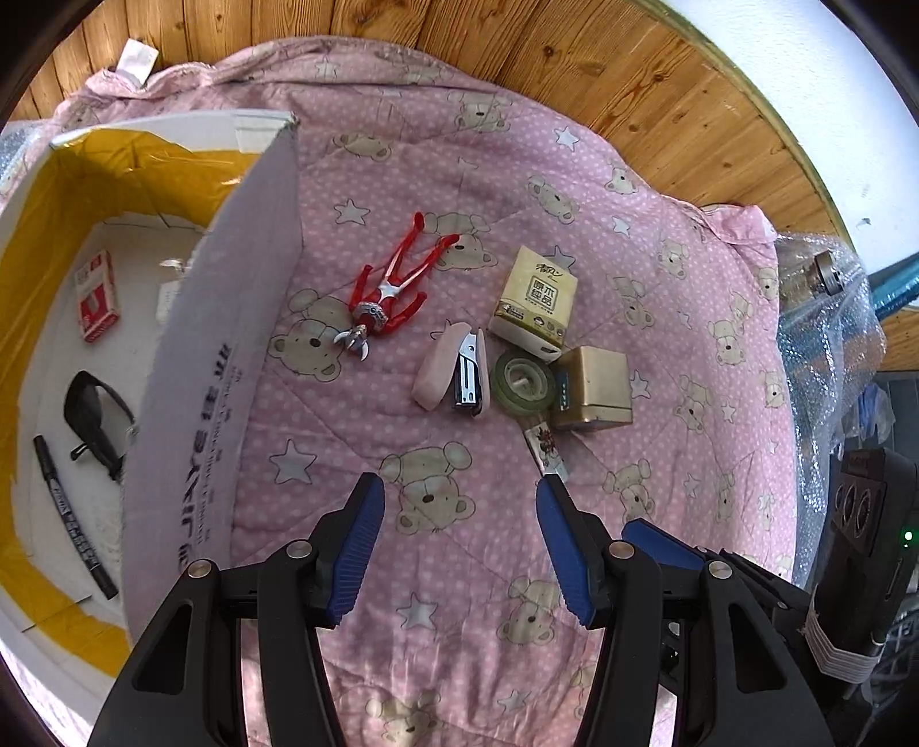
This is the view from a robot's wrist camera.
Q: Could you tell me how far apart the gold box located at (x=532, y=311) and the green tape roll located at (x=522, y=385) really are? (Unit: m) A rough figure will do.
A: 0.05 m
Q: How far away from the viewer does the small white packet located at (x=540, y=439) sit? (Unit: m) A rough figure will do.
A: 0.24 m
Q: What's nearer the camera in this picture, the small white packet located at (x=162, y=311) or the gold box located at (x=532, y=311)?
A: the small white packet
